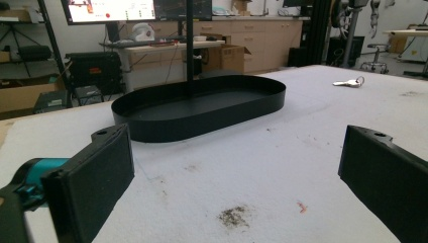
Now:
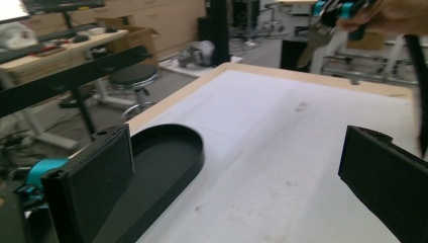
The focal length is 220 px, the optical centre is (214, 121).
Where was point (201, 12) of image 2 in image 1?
[295, 44]
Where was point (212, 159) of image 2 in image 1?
[291, 107]
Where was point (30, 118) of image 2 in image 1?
hidden
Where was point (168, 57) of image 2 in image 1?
hidden
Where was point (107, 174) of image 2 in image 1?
on the gripper
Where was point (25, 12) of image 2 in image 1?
[154, 16]
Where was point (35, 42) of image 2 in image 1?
[154, 39]
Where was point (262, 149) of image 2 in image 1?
[352, 110]
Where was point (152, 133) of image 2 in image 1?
[235, 81]
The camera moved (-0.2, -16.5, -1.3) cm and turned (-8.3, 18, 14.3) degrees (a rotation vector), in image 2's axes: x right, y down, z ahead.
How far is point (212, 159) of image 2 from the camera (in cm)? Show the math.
Same point in image 1: (291, 107)
Lens distortion: small
Corrected for the turn = (291, 107) rotated by (8.3, -18, -14.3) degrees = (211, 66)
Parallax in y = 66 - 159 = -93 px
Pixels from centre = 66 - 121 = -55 px
Depth = (focal length · move down - pixels from centre · move ahead) / parallax = (220 · (-16.5) - (-55) · (-1.3)) / (-93) = (-3630 - 71.5) / (-93) = -3701.5 / (-93) = 39.8 cm
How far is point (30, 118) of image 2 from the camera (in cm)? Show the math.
Same point in image 1: hidden, so can't triangulate
Estimated depth ≈ 155.6 cm
